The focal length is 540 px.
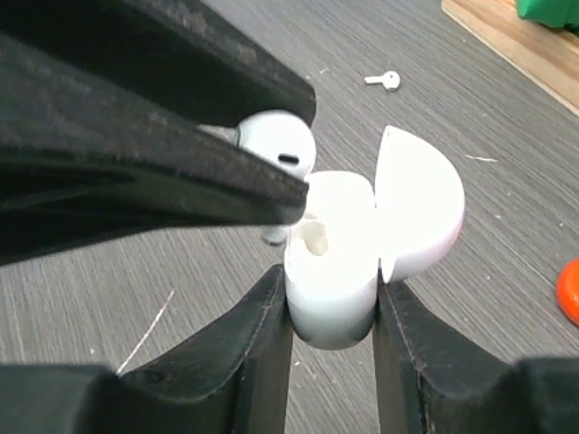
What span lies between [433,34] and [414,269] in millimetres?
483

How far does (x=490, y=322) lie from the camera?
0.309 m

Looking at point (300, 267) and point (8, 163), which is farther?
point (300, 267)

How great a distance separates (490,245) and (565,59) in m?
0.181

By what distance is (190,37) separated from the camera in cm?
8.8

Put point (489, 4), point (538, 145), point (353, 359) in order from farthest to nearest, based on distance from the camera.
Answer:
point (489, 4) → point (538, 145) → point (353, 359)

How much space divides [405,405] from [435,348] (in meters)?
0.020

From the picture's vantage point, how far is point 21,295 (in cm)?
38.0

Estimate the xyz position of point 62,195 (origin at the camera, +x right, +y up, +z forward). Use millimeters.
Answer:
(-36, 3, 88)

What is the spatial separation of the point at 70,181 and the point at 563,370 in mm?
75

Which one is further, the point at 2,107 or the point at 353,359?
the point at 353,359

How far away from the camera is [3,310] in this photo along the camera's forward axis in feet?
1.223

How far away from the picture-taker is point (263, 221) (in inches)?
4.35

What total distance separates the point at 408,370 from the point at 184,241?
1.072ft

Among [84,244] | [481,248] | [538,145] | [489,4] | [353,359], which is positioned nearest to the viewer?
[84,244]

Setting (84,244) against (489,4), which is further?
(489,4)

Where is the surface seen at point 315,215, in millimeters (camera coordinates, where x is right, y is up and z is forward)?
(6, 0, 122)

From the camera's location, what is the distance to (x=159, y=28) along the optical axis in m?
0.086

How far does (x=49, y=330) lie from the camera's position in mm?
355

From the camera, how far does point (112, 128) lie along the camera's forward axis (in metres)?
0.076

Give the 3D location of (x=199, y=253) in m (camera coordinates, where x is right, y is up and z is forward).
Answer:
(-0.062, -0.026, 0.381)

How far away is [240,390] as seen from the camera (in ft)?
0.248
